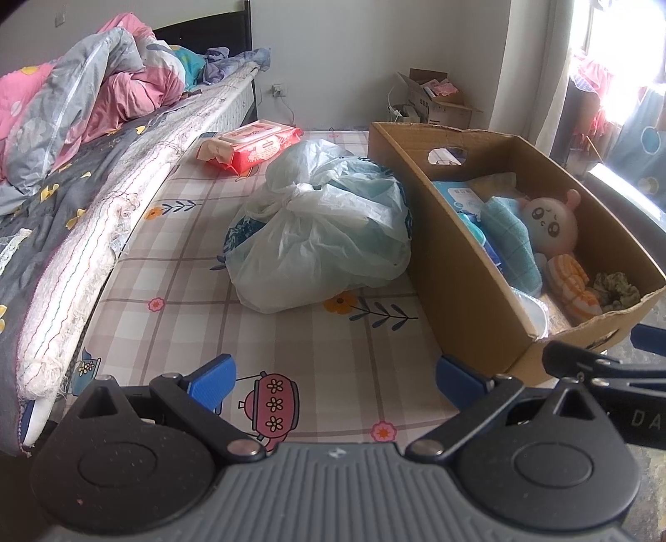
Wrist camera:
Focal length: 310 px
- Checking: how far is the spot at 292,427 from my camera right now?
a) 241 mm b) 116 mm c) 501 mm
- a
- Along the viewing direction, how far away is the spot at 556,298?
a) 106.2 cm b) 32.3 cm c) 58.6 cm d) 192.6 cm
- b
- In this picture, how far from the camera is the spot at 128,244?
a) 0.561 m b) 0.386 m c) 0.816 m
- b
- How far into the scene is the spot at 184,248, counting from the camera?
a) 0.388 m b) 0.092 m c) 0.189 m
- a
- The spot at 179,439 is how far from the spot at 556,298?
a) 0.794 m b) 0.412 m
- b
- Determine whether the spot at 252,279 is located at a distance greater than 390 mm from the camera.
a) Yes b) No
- b
